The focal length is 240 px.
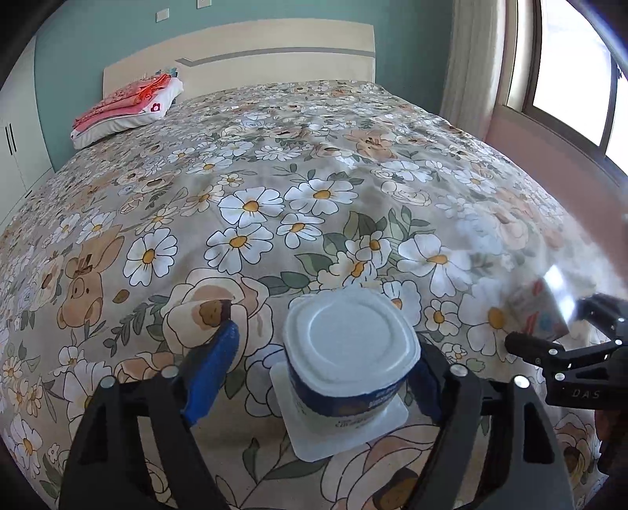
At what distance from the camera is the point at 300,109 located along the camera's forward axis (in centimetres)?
62.9

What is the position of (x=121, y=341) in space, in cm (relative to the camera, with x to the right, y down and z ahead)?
(-14.8, 6.1, 13.0)

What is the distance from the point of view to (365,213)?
24.0 cm

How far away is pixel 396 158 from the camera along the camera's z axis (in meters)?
0.360

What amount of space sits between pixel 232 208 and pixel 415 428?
25.1cm

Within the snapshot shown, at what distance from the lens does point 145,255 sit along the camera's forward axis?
0.192 m

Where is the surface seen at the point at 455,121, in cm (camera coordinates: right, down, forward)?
(88.5, -88.8, 115.7)

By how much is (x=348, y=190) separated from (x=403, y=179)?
0.091 metres

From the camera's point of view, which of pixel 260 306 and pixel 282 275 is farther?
pixel 282 275

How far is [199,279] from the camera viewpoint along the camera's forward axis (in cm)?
17.4

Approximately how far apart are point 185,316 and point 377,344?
0.135m

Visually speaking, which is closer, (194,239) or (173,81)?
(194,239)

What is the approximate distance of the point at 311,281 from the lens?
0.179 metres

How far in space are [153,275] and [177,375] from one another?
147mm

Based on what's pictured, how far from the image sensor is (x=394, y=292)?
6.72 inches

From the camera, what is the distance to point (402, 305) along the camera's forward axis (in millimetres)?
163

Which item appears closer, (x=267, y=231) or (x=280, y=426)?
(x=280, y=426)
